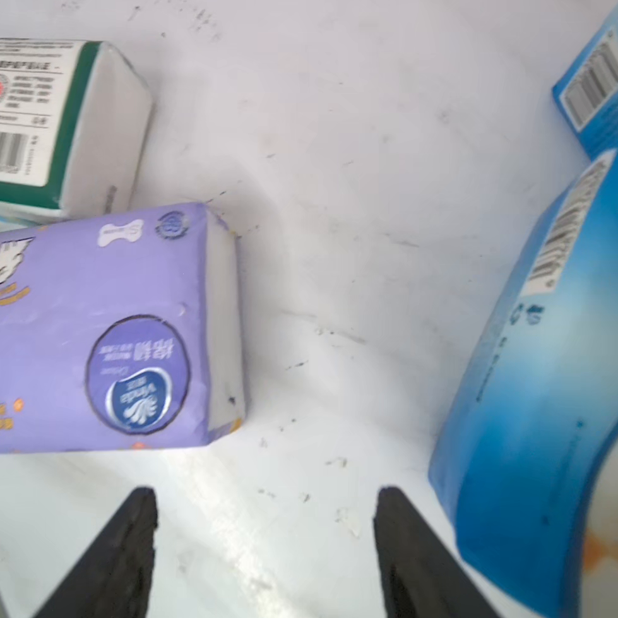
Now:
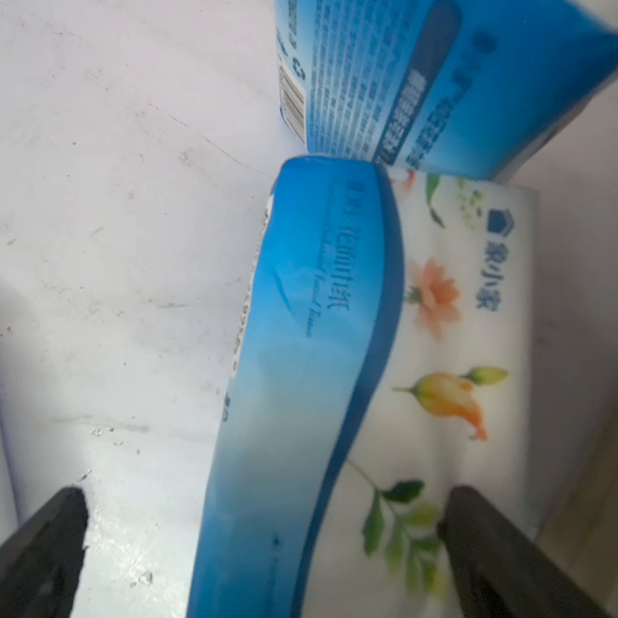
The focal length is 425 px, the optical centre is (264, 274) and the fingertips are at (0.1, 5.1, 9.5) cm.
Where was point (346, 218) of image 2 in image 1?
out of view
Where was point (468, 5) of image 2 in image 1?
out of view
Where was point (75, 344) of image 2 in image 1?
[312, 254]
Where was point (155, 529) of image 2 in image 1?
[356, 425]
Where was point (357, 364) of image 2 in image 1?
out of view
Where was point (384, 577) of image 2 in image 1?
out of view
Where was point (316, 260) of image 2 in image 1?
out of view
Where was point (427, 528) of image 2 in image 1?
out of view
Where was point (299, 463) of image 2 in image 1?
[614, 369]
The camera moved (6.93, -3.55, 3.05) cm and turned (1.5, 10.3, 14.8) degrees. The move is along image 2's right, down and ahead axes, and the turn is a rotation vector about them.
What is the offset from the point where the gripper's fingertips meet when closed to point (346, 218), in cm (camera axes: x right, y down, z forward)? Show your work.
Match in image 1: out of view, so can't triangulate
Depth by eye ~ 9.8 cm
Right of the camera = (x - centre x) * depth / focal length = (346 - 264) * 9.8 / 425 = 1.9 cm
Down from the camera = (y - centre y) * depth / focal length = (218 - 274) * 9.8 / 425 = -1.3 cm
Offset = (right, down, depth) - fingertips = (1.9, -1.3, 9.8) - (0.1, 5.1, 9.5) = (1.8, -6.4, 0.3) cm
Is that point where the fingertips would close? no
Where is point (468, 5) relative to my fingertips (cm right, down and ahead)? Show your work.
Match in image 1: out of view, so can't triangulate
Depth by eye ~ 7.5 cm
Right of the camera ~ 3.7 cm
Down from the camera ~ -4.5 cm
Offset = (right, down, depth) - fingertips = (3.7, -4.5, 7.5) - (0.1, 5.1, 9.5) = (3.6, -9.6, -2.0) cm
Is that point where the fingertips would close? no
